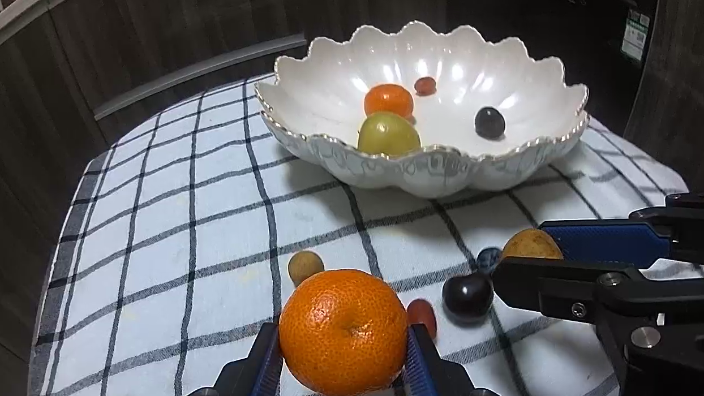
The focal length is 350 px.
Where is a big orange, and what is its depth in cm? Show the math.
Pixel: (342, 327)
Edge pixels: (279, 333), (406, 333)
Apparent span = 406 - 279 = 127 px
Actual span ≈ 4.2 cm
Depth = focal length * actual span / apparent span = 350 * 4.2 / 127 = 11.6 cm
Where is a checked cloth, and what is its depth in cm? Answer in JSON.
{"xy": [184, 225], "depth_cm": 25.9}
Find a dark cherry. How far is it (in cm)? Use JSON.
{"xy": [467, 297], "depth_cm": 17.0}
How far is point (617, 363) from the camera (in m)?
0.057
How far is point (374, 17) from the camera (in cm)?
78.6
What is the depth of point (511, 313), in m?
0.180
